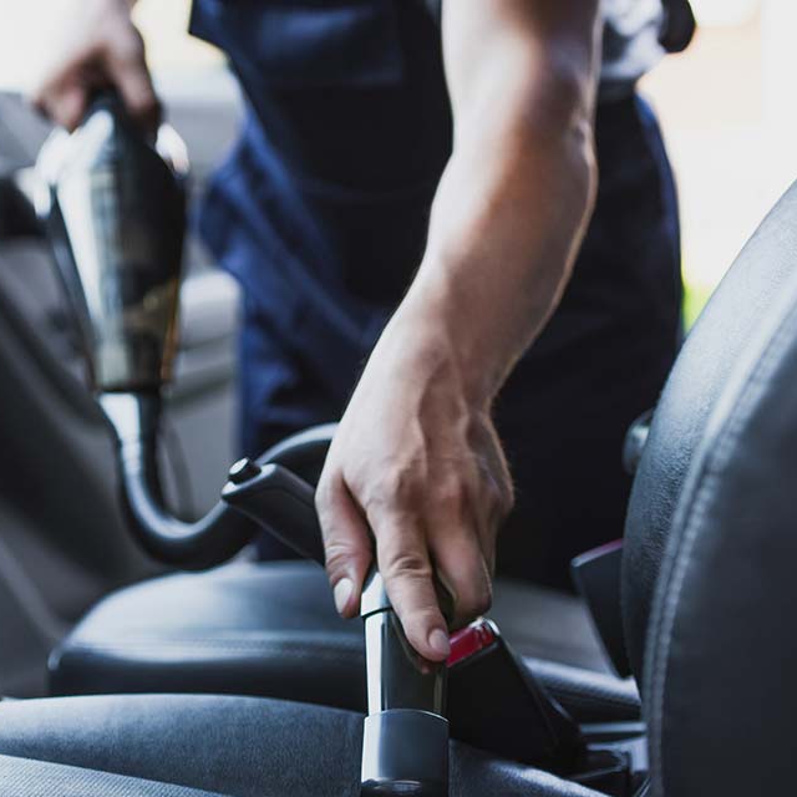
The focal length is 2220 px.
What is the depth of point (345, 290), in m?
2.10
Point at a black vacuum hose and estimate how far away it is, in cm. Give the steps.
Position in the image: (147, 486)
Edge pixels: (121, 471), (315, 477)
Size in the image = √((315 − 121)² + (477 − 471)²) = 194 px
Actual size ≈ 16.0 cm
Depth = focal length × actual size / size in the image = 2220 × 16.0 / 194 = 183.1 cm
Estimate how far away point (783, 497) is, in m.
1.08
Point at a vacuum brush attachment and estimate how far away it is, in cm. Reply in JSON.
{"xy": [391, 695], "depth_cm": 131.8}
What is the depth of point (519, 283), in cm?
154.3
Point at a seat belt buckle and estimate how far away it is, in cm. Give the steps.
Position in the image: (506, 704)
Edge pixels: (452, 634), (569, 771)
Size in the image = √((569 − 452)² + (771 − 634)²) = 180 px
Actual size ≈ 12.0 cm
Depth = focal length × actual size / size in the image = 2220 × 12.0 / 180 = 148.0 cm
